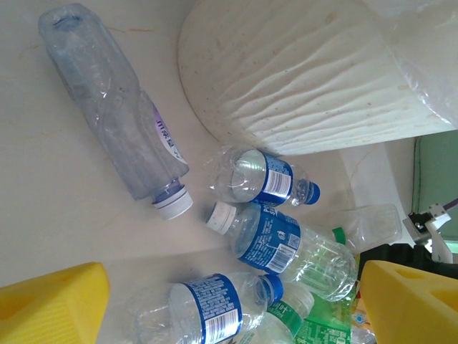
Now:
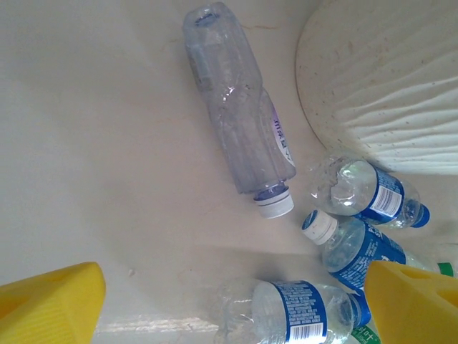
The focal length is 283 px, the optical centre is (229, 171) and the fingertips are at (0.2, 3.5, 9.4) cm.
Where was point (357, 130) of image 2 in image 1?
[241, 121]
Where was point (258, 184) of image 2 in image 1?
[151, 187]
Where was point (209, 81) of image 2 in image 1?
[85, 89]
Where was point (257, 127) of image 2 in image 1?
[139, 130]
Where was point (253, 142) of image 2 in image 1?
[138, 146]
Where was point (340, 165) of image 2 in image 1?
[230, 155]
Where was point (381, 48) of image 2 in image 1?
[241, 43]
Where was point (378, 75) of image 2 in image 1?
[245, 68]
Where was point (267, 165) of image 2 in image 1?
[156, 167]
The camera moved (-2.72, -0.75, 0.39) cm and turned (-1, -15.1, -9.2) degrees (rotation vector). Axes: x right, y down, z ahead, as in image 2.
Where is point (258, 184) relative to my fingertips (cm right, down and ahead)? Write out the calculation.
In image 1: (151, 187)
Lens distortion: small
With the camera's turn undone = (151, 187) rotated by (1, 15.1, 9.2) degrees = (226, 175)
Shift in x = 226 - 258 = -32 px
Pixels from centre = 226 - 229 = -3 px
Depth = (focal length · move right - pixels from centre · move ahead) / shift = (283 · (-2.72) - (-3) · 0.39) / (-32) = (-769.76 - (-1.17)) / (-32) = -768.59 / (-32) = 24.0 cm
Right of the camera = (x - centre x) · depth / focal length = (258 - 229) · 24.0 / 283 = 2.5 cm
Down from the camera = (y - centre y) · depth / focal length = (184 - 171) · 24.0 / 283 = 1.1 cm
From the fingertips = (right, down, depth) - fingertips = (2.5, 1.1, 24.0) - (0.2, 3.5, 9.4) = (2.3, -2.4, 14.6) cm
Between the fingers? no
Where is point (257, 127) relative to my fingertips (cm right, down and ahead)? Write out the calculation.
In image 1: (139, 130)
Lens distortion: small
With the camera's turn undone = (139, 130) rotated by (1, 15.1, 9.2) degrees = (224, 119)
Shift in x = 224 - 257 = -33 px
Pixels from centre = 224 - 229 = -5 px
Depth = (focal length · move right - pixels from centre · move ahead) / shift = (283 · (-2.72) - (-5) · 0.39) / (-33) = (-769.76 - (-1.95)) / (-33) = -767.81 / (-33) = 23.3 cm
Right of the camera = (x - centre x) · depth / focal length = (257 - 229) · 23.3 / 283 = 2.3 cm
Down from the camera = (y - centre y) · depth / focal length = (127 - 171) · 23.3 / 283 = -3.6 cm
From the fingertips = (right, down, depth) - fingertips = (2.3, -3.6, 23.3) - (0.2, 3.5, 9.4) = (2.1, -7.1, 13.9) cm
Between the fingers? no
